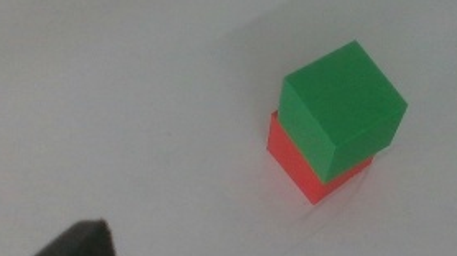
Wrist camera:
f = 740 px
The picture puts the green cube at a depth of 16.3 inches.
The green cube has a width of 2.7 inches.
